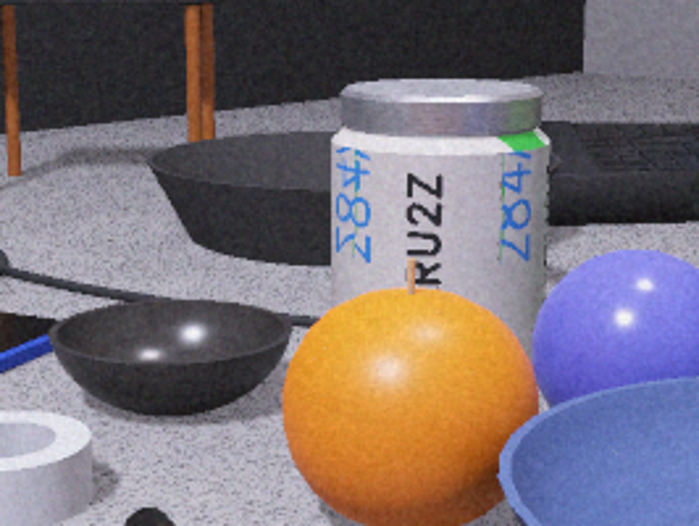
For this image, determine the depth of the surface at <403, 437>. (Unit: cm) 35.9 centimeters
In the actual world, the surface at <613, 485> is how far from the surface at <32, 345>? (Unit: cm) 26.3 centimeters
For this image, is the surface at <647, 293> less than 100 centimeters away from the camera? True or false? True
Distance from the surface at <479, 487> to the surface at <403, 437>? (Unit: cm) 2.7 centimeters
